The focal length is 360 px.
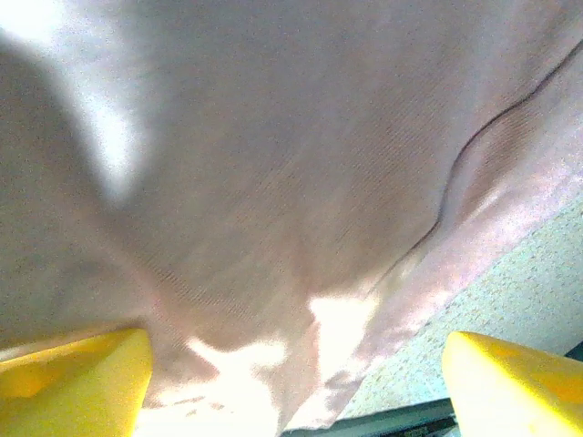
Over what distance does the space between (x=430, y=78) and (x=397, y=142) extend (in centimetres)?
1.8

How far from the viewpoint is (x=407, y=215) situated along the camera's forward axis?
12.0 centimetres

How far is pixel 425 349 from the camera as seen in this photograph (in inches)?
8.65

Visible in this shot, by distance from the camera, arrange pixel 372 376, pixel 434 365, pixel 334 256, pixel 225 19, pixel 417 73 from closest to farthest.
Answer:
pixel 225 19, pixel 417 73, pixel 334 256, pixel 372 376, pixel 434 365

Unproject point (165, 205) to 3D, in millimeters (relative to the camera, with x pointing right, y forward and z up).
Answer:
(-28, 78, 3)

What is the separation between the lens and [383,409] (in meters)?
0.268

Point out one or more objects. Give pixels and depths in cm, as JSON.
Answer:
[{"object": "pink t-shirt", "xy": [273, 182], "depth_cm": 8.7}]

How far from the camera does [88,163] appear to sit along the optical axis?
0.066m

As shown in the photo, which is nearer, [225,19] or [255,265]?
[225,19]

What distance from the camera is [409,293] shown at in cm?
15.3

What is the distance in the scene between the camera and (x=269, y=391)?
0.151m

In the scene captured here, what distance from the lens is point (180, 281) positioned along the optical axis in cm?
9.5

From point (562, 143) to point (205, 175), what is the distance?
135mm

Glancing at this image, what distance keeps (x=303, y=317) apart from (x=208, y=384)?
0.143ft

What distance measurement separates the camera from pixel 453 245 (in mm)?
143

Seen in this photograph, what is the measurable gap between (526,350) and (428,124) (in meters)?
0.060

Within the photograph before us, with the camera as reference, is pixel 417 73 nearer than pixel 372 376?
Yes

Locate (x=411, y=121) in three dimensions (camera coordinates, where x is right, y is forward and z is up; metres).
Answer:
(0.032, 0.094, 0.026)
